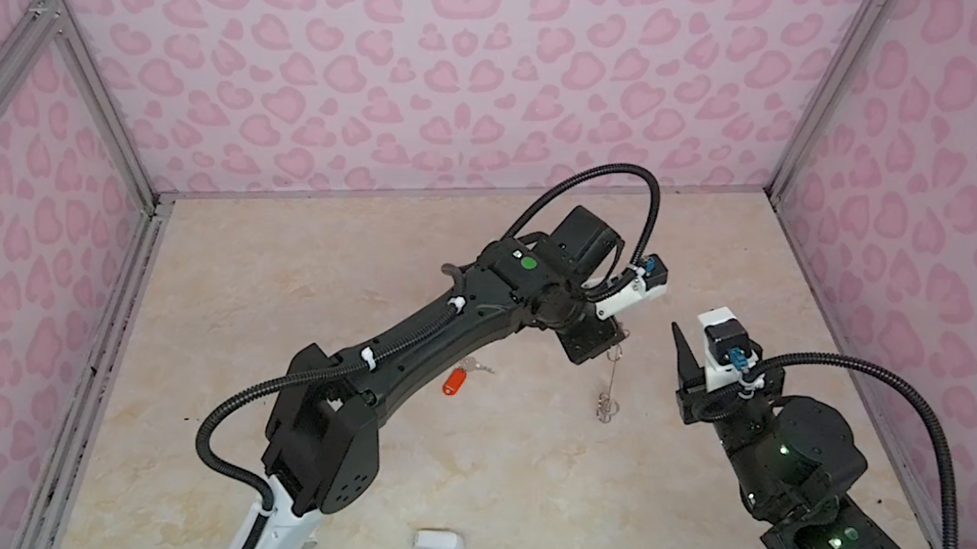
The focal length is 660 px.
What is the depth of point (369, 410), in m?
0.519
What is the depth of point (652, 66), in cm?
106.3
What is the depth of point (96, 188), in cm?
110.9
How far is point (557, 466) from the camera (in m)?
0.905
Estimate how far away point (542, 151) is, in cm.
119.1
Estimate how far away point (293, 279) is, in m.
1.111
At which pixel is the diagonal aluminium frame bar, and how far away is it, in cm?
(18, 52), 85.5 cm
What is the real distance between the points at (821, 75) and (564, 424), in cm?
70.4
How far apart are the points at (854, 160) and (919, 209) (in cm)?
15.4
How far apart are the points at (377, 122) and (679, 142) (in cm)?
53.8
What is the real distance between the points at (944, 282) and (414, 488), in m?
0.765
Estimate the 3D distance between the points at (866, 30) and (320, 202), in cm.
91.8
